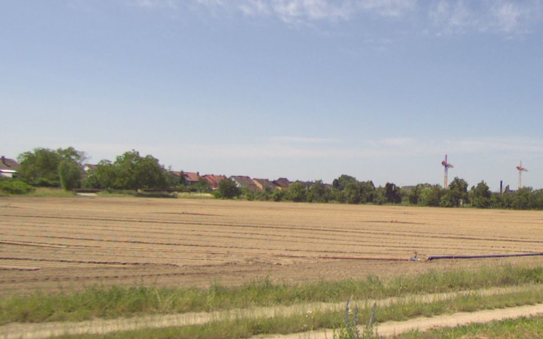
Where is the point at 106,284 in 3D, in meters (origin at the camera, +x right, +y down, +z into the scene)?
(-3.01, 2.09, 11.22)

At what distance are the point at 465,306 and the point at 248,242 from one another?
15094 millimetres

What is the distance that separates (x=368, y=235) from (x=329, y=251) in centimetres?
853

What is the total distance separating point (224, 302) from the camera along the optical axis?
392 inches

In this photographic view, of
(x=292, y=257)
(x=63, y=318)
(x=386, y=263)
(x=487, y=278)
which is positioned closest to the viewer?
(x=63, y=318)

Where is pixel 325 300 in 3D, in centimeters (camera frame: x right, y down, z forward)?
(102, 237, 1054)

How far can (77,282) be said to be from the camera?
11.7m

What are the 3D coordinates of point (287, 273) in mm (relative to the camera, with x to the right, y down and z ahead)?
(387, 2313, 13167)

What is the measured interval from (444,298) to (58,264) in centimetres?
931

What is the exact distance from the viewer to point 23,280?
12082 millimetres

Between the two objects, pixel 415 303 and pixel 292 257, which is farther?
pixel 292 257

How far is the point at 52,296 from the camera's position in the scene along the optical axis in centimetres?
971

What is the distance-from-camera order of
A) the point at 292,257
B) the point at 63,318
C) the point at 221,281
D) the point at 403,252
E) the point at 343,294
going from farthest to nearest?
the point at 403,252 → the point at 292,257 → the point at 221,281 → the point at 343,294 → the point at 63,318

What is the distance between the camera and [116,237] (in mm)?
24951

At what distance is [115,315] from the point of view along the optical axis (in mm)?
9176

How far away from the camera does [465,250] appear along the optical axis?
67.5 ft

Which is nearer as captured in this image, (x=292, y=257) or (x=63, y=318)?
(x=63, y=318)

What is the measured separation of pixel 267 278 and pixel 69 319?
4416 mm

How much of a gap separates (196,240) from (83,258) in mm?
8220

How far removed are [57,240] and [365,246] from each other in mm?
11937

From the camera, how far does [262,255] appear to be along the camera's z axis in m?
17.1

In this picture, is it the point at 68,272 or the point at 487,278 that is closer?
the point at 487,278

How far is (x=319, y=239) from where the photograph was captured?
84.9 ft
